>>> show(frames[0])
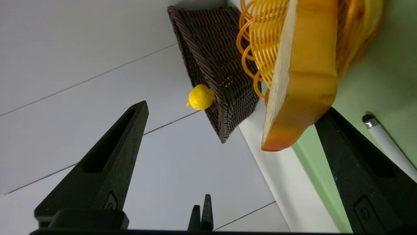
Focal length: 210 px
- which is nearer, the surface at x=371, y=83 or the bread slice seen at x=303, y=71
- From the camera's viewpoint, the closer of the surface at x=371, y=83 and the bread slice seen at x=303, y=71 is the bread slice seen at x=303, y=71.
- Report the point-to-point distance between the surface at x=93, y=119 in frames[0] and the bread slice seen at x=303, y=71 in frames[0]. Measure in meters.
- The vector from the surface at x=93, y=119 in frames[0] to the bread slice seen at x=303, y=71 in frames[0] has a length of 0.617 m.
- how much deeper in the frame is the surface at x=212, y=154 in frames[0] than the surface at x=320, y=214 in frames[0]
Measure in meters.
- The surface at x=212, y=154 in frames[0] is farther from the camera than the surface at x=320, y=214 in frames[0] by 0.404 m.
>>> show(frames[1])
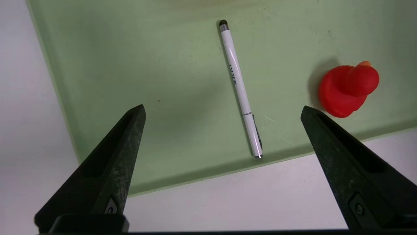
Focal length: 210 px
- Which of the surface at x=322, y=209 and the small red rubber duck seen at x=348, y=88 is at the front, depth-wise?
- Weighing the surface at x=322, y=209 against the small red rubber duck seen at x=348, y=88 for camera distance, the nearer is the small red rubber duck seen at x=348, y=88.
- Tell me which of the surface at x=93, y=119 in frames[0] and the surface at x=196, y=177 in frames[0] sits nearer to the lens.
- Comparing how far the surface at x=93, y=119 in frames[0] and the surface at x=196, y=177 in frames[0] are from the camera, the nearer is the surface at x=93, y=119 in frames[0].
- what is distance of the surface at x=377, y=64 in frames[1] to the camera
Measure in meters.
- In camera coordinates, the surface at x=377, y=64 in frames[1] has a depth of 0.214 m.
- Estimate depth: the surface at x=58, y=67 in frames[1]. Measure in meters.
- The camera sees the surface at x=58, y=67 in frames[1] at a depth of 0.203 m.
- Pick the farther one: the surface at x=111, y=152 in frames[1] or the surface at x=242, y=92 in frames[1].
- From the camera's viewpoint, the farther of the surface at x=111, y=152 in frames[1] and the surface at x=242, y=92 in frames[1] is the surface at x=242, y=92 in frames[1].
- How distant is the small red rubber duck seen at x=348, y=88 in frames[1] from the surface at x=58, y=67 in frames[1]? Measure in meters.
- The real-world distance between the surface at x=58, y=67 in frames[1] and the small red rubber duck seen at x=348, y=88 in frames[1] is approximately 0.272 m.
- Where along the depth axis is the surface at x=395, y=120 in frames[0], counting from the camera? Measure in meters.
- The depth of the surface at x=395, y=120 in frames[0] is 0.151 m.
